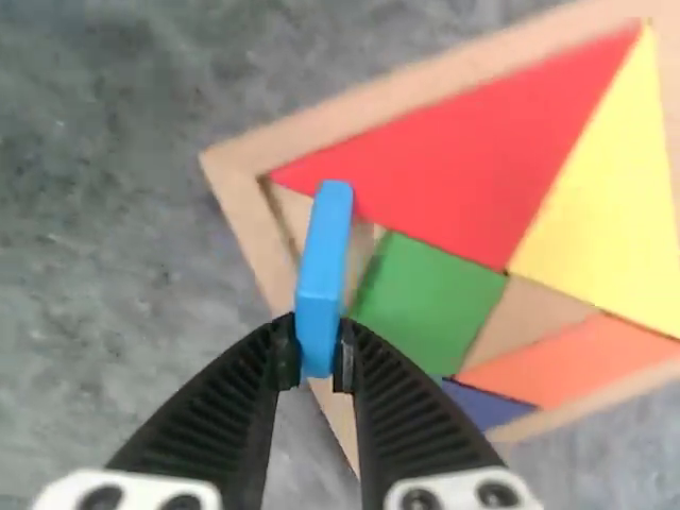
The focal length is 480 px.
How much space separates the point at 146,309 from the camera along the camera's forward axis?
134 millimetres

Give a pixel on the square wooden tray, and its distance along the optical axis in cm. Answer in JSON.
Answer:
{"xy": [320, 118], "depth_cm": 11.8}

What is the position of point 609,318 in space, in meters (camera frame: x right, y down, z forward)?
(0.078, 0.019, 0.145)

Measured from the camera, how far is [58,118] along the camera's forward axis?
11.4cm

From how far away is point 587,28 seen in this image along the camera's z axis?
120 mm

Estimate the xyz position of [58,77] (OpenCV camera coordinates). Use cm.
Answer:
(-6.8, -4.1, 11.1)

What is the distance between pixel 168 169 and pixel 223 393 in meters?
0.06

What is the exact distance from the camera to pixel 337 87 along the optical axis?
12.0 centimetres

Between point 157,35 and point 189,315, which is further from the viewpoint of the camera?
point 189,315

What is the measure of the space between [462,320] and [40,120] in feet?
0.39

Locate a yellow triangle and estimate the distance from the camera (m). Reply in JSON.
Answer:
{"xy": [606, 203], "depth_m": 0.133}

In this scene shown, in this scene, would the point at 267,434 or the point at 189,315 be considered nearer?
the point at 267,434

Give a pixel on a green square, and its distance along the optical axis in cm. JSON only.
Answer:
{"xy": [425, 303], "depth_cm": 13.5}

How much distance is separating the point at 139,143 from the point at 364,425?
0.280ft

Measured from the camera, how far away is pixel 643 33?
12.0cm

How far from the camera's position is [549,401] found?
15.3cm

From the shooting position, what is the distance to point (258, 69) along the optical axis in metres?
0.12

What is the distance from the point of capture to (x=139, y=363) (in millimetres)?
139

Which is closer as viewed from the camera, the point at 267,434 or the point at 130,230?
the point at 267,434

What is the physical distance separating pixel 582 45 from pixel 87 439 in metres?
0.18

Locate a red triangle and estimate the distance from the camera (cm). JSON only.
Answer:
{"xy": [457, 181], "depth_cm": 12.6}
